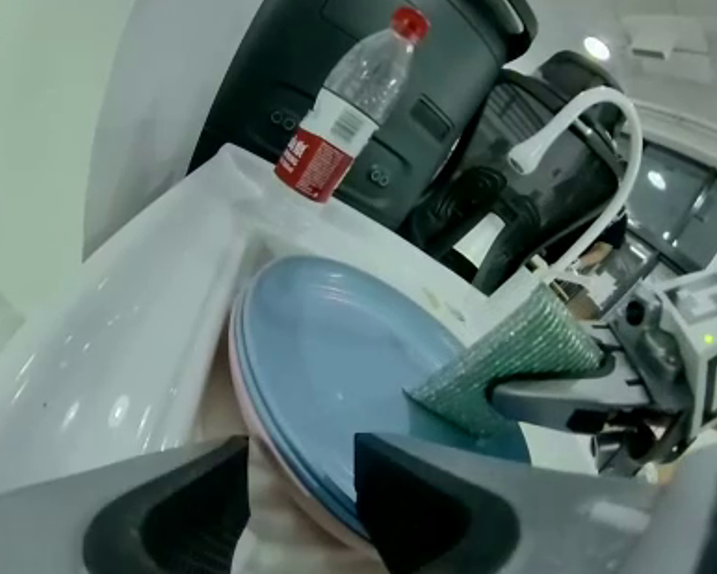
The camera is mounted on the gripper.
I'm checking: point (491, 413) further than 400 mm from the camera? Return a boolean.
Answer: False
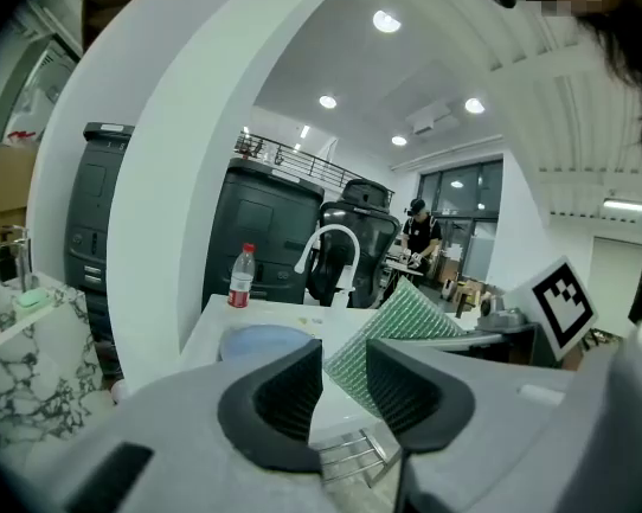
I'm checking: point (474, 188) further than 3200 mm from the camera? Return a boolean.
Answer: True
